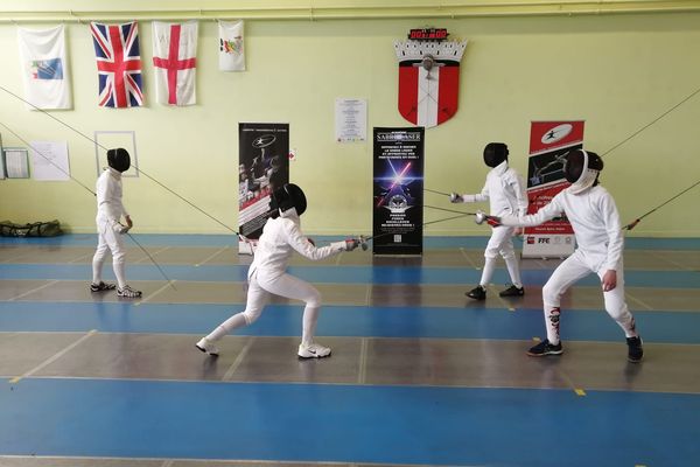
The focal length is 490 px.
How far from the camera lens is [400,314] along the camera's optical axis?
15.6ft

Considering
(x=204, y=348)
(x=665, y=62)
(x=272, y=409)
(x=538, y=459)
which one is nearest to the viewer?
(x=538, y=459)

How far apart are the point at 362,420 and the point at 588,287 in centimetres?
386

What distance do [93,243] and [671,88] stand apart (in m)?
9.92

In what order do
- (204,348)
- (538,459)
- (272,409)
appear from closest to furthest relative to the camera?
(538,459), (272,409), (204,348)

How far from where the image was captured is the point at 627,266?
6.55 metres

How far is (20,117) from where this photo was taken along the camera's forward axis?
889cm

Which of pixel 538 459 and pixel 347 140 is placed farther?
pixel 347 140

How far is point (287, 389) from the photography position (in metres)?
3.26

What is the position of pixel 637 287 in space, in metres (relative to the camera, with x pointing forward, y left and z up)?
(5.58, -3.26, -0.62)

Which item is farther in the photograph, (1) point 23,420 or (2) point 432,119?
(2) point 432,119

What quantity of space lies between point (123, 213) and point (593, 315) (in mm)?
4977

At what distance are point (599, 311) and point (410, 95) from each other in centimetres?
486

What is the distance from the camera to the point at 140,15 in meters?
8.40

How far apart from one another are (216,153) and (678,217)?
812 cm

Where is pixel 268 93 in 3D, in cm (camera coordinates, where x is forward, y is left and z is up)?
(853, 141, 242)

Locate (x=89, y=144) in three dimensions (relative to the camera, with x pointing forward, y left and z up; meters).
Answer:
(8.87, 4.70, 1.61)

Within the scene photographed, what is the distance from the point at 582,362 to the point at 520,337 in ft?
1.91

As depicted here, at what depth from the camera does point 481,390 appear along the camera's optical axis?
3234 millimetres

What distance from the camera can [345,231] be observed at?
8.83 meters

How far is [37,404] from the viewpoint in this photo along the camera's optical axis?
10.0 feet

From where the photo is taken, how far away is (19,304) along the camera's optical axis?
200 inches

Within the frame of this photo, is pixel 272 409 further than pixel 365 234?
No
